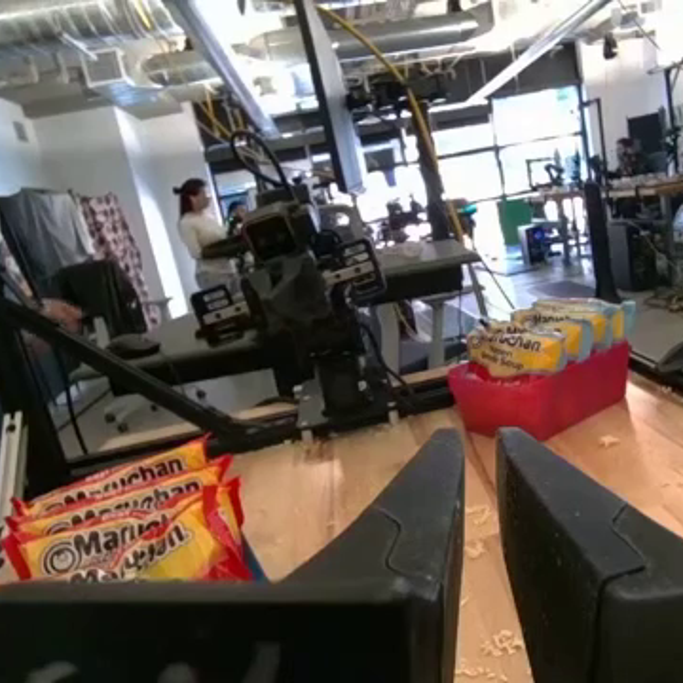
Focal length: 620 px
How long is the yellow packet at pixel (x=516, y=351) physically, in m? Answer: Roughly 0.104 meters.
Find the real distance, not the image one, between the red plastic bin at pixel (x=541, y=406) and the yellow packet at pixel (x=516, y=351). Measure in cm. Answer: It comes to 6.2 centimeters.
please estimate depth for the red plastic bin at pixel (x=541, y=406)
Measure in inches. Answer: The red plastic bin at pixel (x=541, y=406) sits about 24.2 inches away.
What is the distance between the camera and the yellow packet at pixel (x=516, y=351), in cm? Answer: Roughly 63.3 centimeters.
